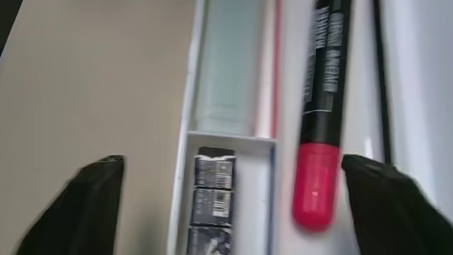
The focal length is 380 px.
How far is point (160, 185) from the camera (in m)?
0.159
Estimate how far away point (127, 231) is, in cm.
15.2
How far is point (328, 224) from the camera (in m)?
0.146
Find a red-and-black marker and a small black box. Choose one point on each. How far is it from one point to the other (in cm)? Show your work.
Red-and-black marker: at (327, 65), depth ≈ 16.3 cm
Small black box: at (207, 243), depth ≈ 13.7 cm
Gap across the image ≈ 8.7 cm
Depth gap = 16.3 - 13.7 = 2.6 cm
Total distance = √(gap across the image² + depth gap²) = √(8.7² + 2.6²) = 9.1 cm
